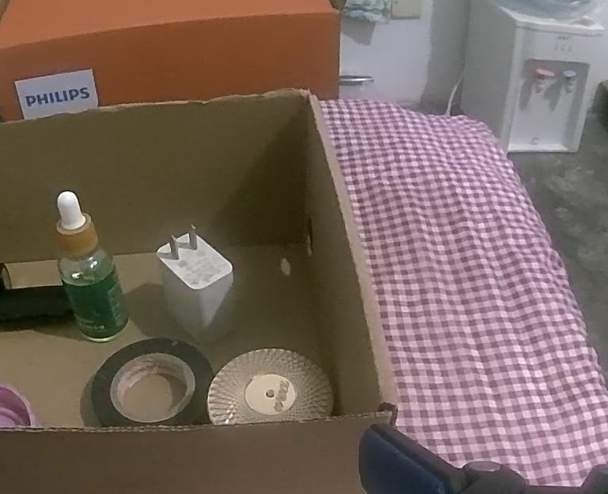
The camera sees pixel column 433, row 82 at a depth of 1.522 meters.
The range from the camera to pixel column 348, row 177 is 0.459 meters.
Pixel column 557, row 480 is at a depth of 0.269 meters.
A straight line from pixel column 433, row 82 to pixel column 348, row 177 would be 1.175 meters long.
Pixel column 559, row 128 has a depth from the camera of 1.378 meters.
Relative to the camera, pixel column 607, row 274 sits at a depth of 1.098 meters.
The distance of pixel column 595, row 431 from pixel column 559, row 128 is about 1.257 meters.
